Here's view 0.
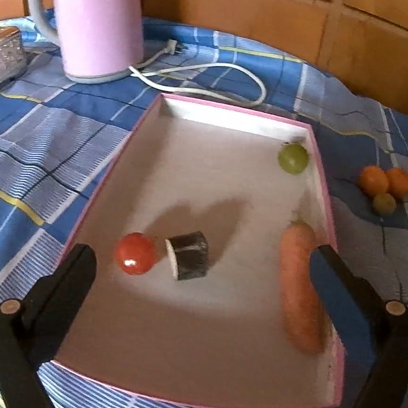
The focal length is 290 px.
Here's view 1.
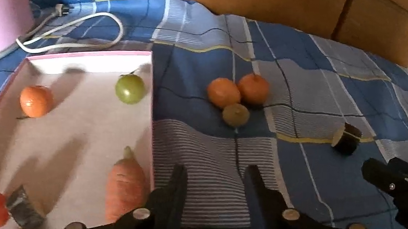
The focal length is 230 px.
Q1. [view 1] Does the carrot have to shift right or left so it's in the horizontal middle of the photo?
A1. right

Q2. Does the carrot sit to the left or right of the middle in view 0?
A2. right

